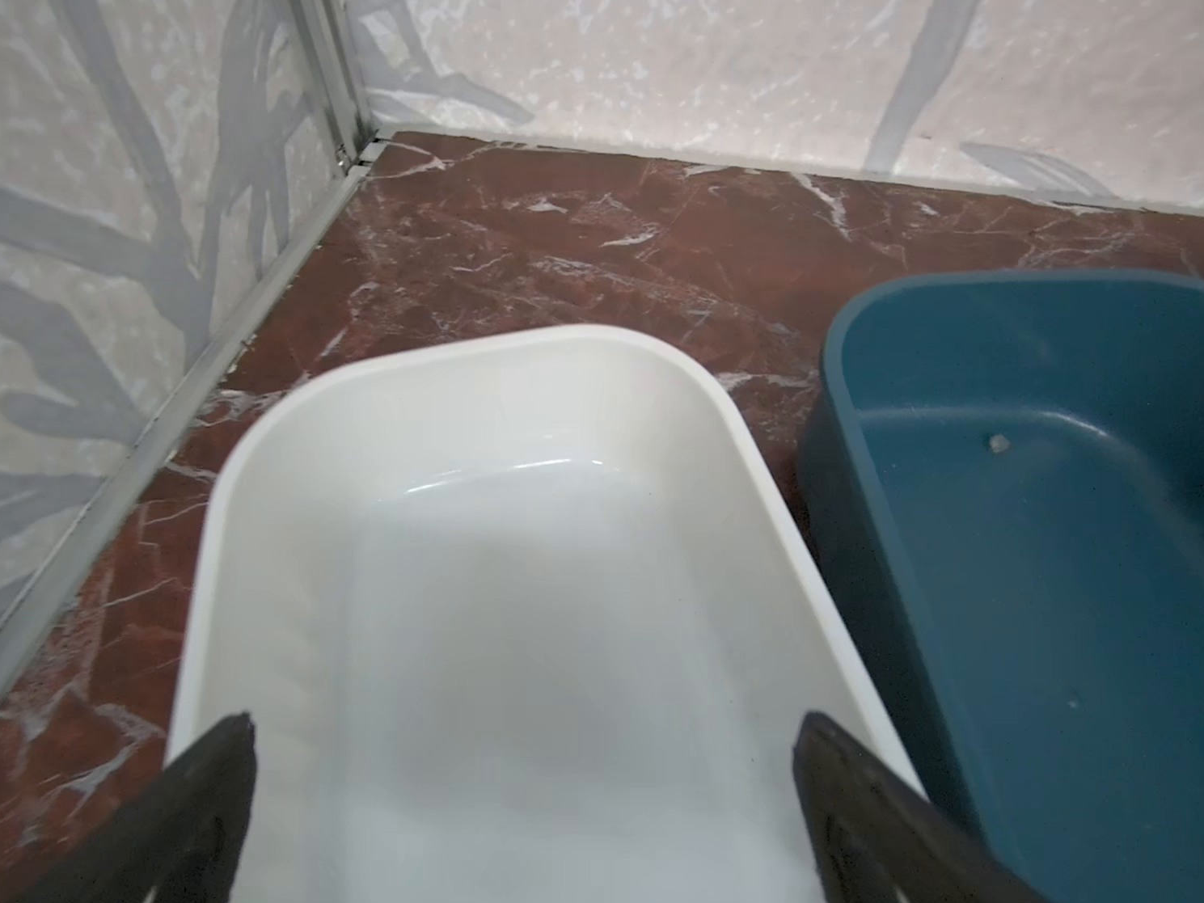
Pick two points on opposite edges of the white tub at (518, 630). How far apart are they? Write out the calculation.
Real size: about 16.5 cm
Opposite edges: (188, 625), (842, 625)
Apparent size = 842 - 188 = 654 px
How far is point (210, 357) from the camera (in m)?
0.352
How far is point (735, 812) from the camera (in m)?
0.165
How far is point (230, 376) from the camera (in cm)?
27.7
